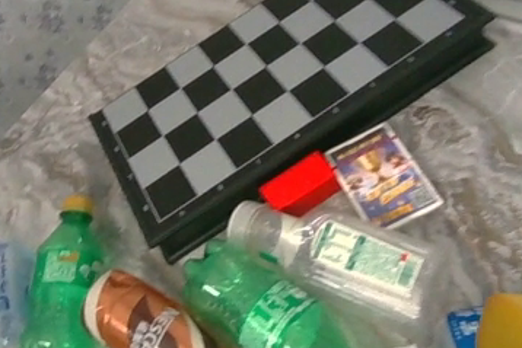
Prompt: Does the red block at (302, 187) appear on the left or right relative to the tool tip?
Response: Easy: right.

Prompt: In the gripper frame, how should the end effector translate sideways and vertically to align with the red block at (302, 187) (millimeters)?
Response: Move the gripper 91mm right and 187mm down.

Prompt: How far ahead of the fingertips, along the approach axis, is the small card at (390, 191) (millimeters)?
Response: Approx. 314mm.

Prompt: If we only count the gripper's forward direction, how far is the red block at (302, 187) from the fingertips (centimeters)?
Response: Something like 33.2cm.

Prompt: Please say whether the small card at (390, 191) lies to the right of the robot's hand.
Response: yes

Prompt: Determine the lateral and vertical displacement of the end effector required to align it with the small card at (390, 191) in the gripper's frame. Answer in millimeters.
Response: You'd move 158mm right and 180mm down.

